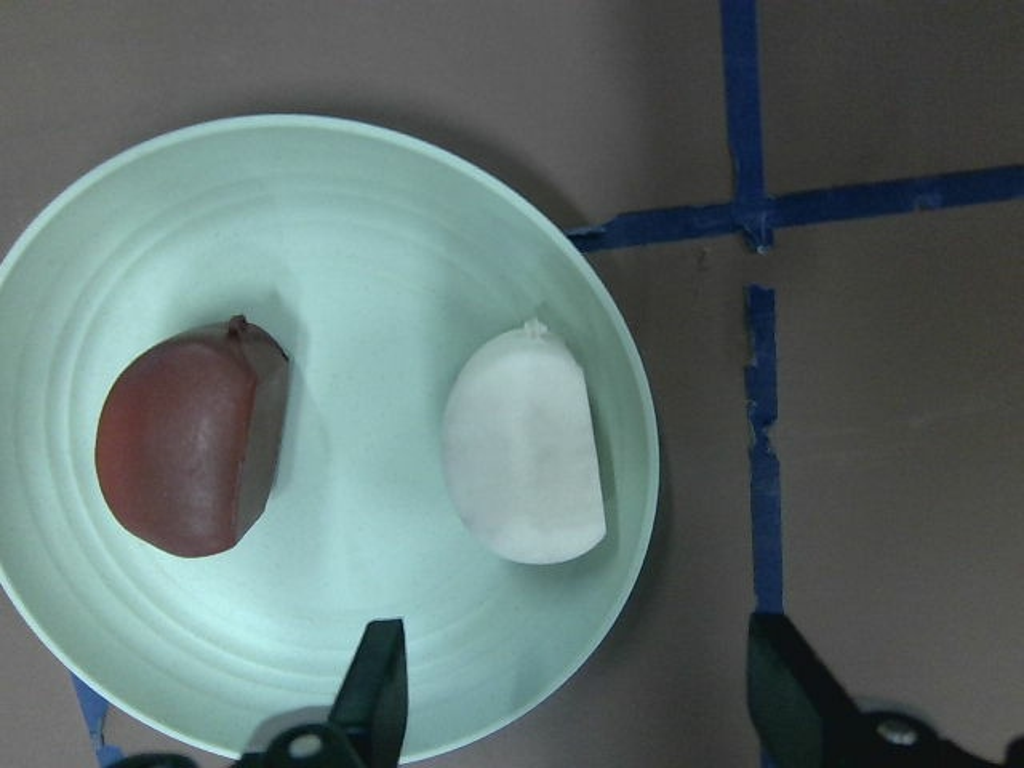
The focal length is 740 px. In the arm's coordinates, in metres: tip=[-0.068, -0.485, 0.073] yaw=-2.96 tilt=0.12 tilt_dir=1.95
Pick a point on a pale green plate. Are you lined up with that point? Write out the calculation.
Pale green plate: pixel (357, 240)
Where the gripper would land: (558, 558)
Gap right in the picture ≈ -0.055 m
Gap up in the picture ≈ 0.086 m
Picture right, in the arm's axes = (cos(yaw), sin(yaw)) = (cos(-2.96), sin(-2.96)) = (-0.984, -0.181)
Picture up, in the arm's axes = (-sin(yaw), cos(yaw)) = (0.181, -0.984)
Move = gap right * picture right + gap up * picture up = -0.055 * (-0.984, -0.181) + 0.086 * (0.181, -0.984) = (0.070, -0.075) m
Goal = tip + move = (-0.068, -0.485) + (0.070, -0.075) = (0.002, -0.560) m
Length of the move = sqrt(0.070^2 + (-0.075)^2) = 0.103 m
Lined up (within 0.02 m)? 0.103 >= 0.02, so no
